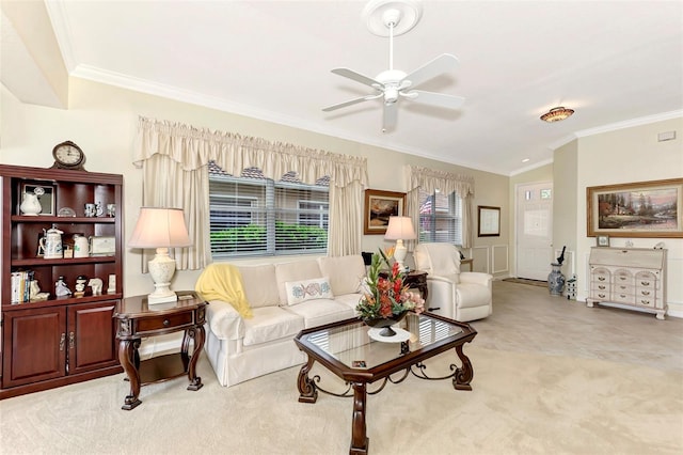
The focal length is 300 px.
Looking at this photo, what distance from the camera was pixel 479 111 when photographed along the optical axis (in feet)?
13.2

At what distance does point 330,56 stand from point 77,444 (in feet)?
11.0

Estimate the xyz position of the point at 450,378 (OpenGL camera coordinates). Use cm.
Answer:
(96, -133, -260)

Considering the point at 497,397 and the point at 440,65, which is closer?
the point at 440,65

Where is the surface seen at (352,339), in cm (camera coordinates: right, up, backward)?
(9, -89, -236)

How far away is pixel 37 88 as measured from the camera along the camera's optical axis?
2232 mm

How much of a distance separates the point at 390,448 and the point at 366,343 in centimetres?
67

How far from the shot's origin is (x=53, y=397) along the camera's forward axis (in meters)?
2.26

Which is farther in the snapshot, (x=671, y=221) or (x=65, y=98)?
(x=671, y=221)

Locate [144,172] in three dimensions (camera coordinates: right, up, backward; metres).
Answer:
(-1.94, 0.54, -2.92)

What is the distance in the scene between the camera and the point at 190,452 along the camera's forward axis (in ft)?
5.71

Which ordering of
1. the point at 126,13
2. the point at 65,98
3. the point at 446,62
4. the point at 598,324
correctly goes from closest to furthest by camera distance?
the point at 446,62 < the point at 126,13 < the point at 65,98 < the point at 598,324

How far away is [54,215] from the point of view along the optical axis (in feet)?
8.40

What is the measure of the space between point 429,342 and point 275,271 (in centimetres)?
188

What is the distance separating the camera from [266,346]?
105 inches

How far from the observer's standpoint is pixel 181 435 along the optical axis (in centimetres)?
188

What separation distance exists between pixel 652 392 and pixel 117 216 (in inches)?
183

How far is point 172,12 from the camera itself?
2166 millimetres

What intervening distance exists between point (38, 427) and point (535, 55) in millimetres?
4859

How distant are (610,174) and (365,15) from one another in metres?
5.14

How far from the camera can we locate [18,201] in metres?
2.44

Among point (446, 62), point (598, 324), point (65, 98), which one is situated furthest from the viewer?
point (598, 324)
